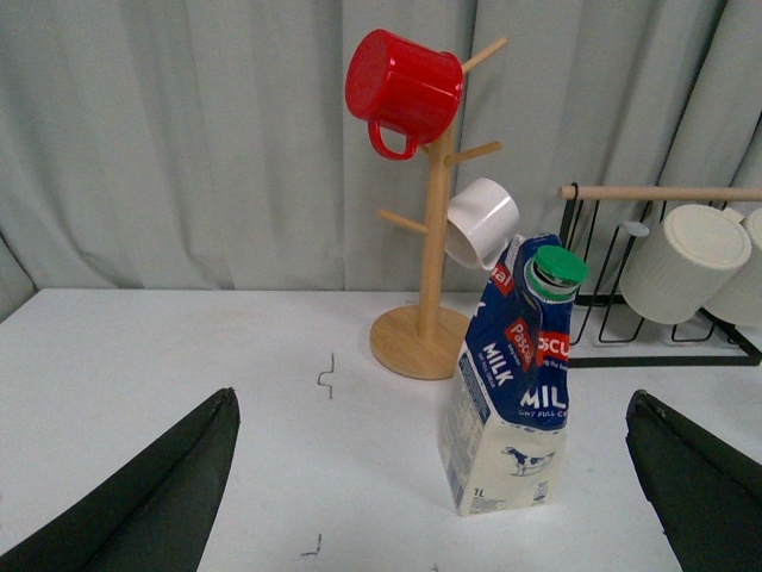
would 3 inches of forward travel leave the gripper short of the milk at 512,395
yes

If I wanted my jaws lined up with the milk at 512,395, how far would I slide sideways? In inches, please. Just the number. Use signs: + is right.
+3.0

